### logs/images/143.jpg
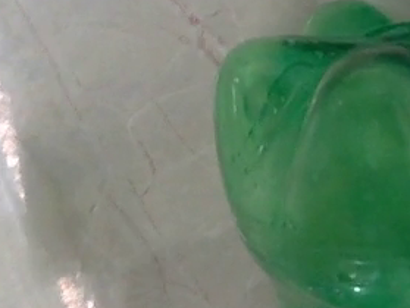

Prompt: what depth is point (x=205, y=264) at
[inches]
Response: About 5.3 inches.

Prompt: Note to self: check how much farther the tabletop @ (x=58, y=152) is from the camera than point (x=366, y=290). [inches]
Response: About 1.9 inches.

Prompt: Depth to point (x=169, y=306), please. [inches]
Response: About 5.3 inches.

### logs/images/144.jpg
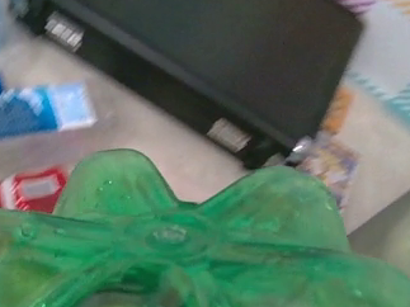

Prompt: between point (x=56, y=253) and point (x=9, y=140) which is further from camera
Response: Point (x=9, y=140).

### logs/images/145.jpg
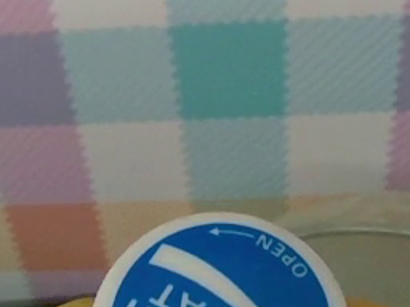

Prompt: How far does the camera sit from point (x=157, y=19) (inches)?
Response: About 18.4 inches.

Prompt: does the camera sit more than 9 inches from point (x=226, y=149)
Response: Yep.

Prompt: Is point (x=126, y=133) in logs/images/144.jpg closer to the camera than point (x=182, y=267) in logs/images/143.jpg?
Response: Nope.

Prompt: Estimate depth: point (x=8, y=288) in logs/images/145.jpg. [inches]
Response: About 25.8 inches.

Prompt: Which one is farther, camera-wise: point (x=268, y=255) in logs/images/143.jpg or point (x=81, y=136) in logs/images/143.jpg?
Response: Point (x=81, y=136) in logs/images/143.jpg.

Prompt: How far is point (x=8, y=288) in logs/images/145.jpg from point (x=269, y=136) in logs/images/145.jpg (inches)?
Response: About 12.7 inches.

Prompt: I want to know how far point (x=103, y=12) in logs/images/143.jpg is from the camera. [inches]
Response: About 4.7 inches.

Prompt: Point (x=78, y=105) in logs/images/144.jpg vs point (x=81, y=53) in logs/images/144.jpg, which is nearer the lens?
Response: Point (x=78, y=105) in logs/images/144.jpg.

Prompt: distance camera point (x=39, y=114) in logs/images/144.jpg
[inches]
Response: About 14.4 inches.

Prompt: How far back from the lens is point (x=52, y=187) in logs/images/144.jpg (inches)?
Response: About 13.2 inches.

